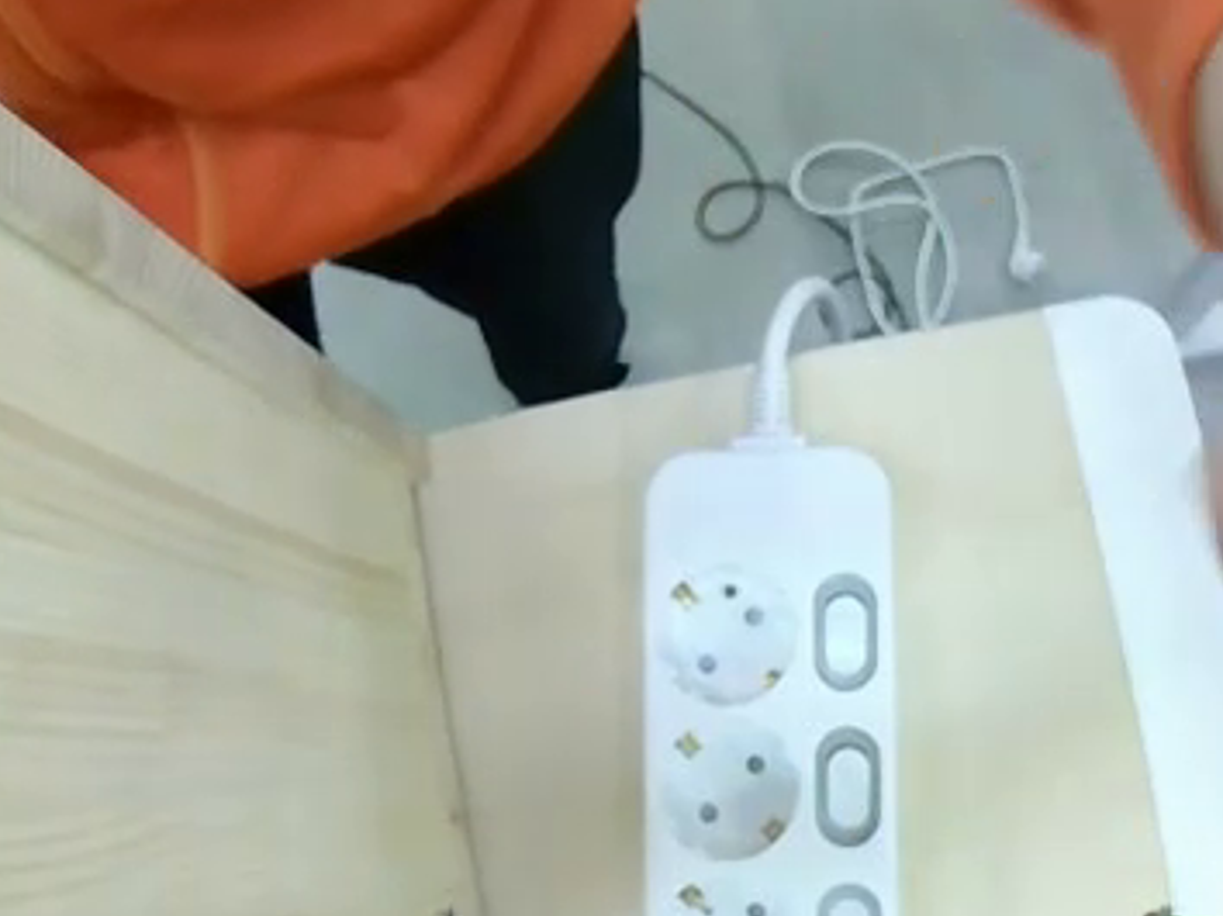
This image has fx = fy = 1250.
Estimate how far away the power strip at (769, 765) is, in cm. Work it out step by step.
Actual span ≈ 6.7 cm
Edge pixels: (647, 767), (896, 764)
Span in pixels = √((896 − 647)² + (767 − 764)²) = 249 px
Depth = focal length × actual span / span in pixels = 1250 × 6.7 / 249 = 33.6 cm
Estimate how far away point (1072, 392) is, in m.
0.383
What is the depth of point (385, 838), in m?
0.301
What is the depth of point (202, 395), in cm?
24.3
